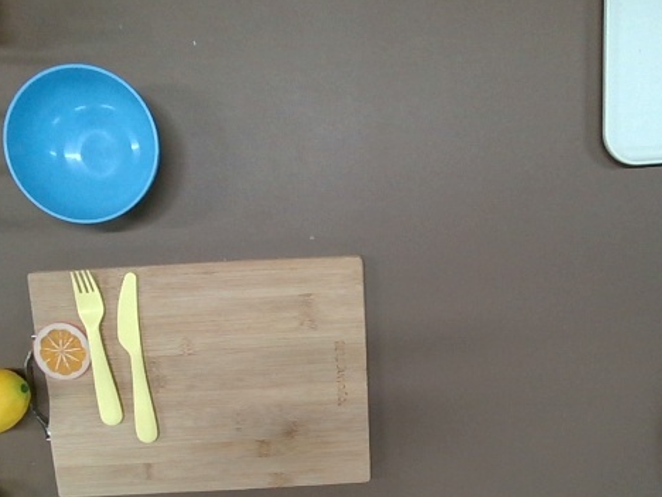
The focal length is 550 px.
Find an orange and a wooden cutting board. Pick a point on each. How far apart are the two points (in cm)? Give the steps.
Orange: at (61, 344), depth ≈ 54.4 cm
Wooden cutting board: at (253, 344), depth ≈ 55.2 cm
Difference across the image ≈ 19.1 cm
Depth difference = 55.2 − 54.4 = 0.8 cm
Distance = √(difference across the image² + depth difference²) = √(19.1² + 0.8²) = 19.1 cm
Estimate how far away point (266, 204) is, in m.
0.543
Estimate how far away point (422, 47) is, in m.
0.524
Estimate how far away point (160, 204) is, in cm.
54.0
